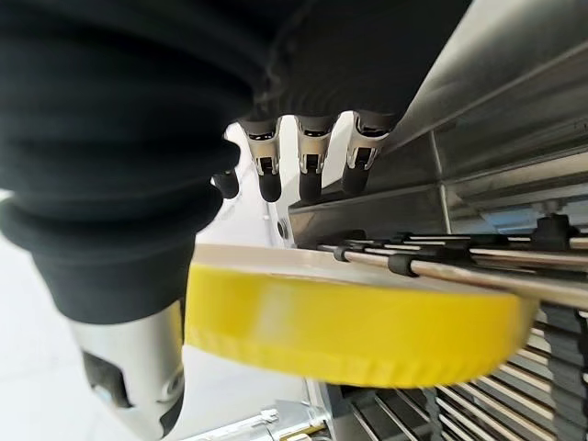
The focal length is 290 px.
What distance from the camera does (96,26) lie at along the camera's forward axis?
0.124 ft

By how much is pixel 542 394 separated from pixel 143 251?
0.771ft

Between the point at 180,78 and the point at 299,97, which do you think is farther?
the point at 299,97

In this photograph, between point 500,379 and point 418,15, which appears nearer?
point 418,15

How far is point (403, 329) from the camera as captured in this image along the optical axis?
0.097 m

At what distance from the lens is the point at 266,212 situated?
0.530m

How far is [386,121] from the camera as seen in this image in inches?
4.59

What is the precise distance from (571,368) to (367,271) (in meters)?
0.100

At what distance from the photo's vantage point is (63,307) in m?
0.064

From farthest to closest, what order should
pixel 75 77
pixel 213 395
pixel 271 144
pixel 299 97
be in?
pixel 213 395 > pixel 271 144 > pixel 299 97 > pixel 75 77

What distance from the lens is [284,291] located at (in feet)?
0.353

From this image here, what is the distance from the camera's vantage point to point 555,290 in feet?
0.330

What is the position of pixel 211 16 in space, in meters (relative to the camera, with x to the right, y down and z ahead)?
(-0.010, -0.032, 0.043)

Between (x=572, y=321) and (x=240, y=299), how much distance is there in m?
0.143

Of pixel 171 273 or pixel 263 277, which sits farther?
pixel 263 277

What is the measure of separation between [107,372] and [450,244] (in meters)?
0.160

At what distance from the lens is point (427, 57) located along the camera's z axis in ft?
0.252

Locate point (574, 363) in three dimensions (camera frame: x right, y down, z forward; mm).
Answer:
(131, 57, 126)

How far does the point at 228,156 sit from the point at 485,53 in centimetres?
13.6

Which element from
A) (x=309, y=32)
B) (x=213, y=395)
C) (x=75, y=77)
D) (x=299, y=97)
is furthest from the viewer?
(x=213, y=395)

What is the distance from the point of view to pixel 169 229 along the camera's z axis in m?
0.058

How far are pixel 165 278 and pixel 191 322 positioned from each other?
71mm

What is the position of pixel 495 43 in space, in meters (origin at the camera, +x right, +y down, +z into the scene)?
(0.092, -0.082, 0.123)
